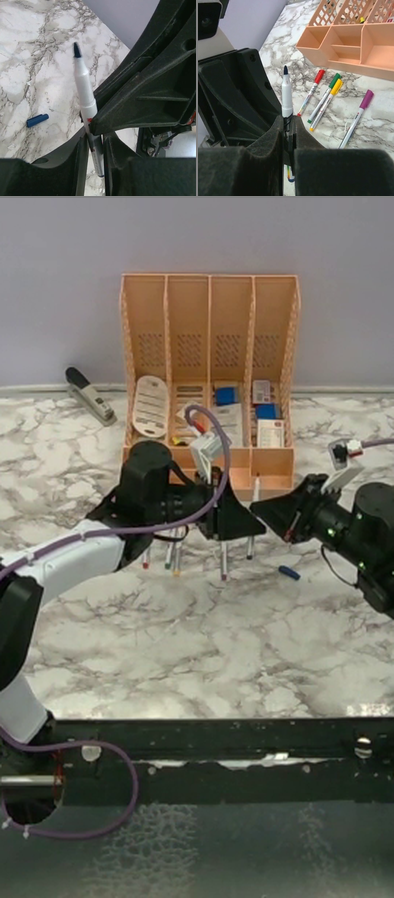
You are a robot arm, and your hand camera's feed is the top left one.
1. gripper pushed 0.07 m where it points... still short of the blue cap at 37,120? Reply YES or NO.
YES.
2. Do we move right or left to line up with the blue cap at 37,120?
Left.
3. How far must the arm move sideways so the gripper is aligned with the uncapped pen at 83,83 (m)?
0.004 m to the left.
